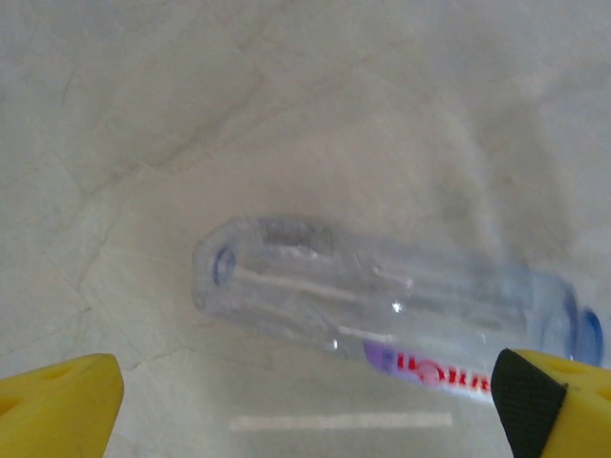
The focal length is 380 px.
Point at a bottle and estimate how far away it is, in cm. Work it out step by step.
Pixel: (430, 317)
Edges: (194, 267), (602, 354)
Apparent size = √((602 - 194)² + (354 - 267)²) = 417 px
Actual size ≈ 21.3 cm
Depth = focal length · actual size / apparent size = 380 · 21.3 / 417 = 19.4 cm
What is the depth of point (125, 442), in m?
0.266
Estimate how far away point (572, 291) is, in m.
0.166
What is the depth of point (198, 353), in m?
0.238
